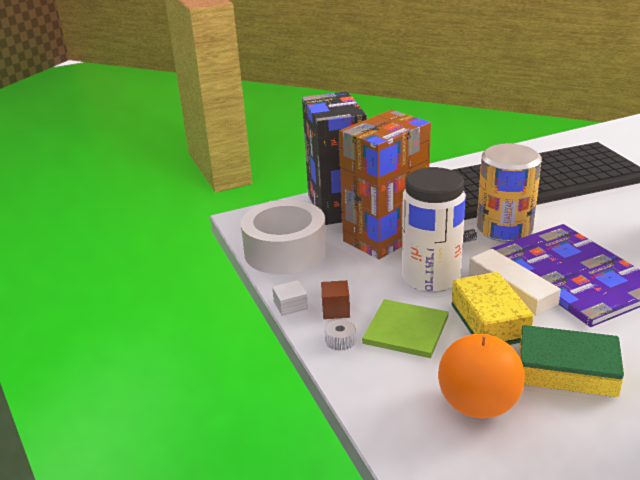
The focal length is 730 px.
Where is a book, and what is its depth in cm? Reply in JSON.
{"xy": [578, 272], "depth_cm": 86.6}
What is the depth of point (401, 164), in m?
0.891
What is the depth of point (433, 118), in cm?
382.6
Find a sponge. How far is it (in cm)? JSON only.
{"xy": [571, 360], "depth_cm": 70.4}
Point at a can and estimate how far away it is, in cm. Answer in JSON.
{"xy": [508, 191], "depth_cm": 91.1}
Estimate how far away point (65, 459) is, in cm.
191.5
